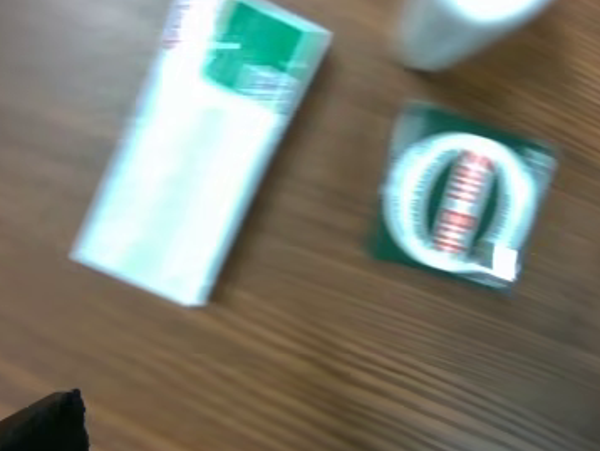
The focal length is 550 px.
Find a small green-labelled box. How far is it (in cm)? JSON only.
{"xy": [468, 181], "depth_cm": 21.6}
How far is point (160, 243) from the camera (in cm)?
21.6
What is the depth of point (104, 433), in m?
0.248
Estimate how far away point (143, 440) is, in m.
0.250
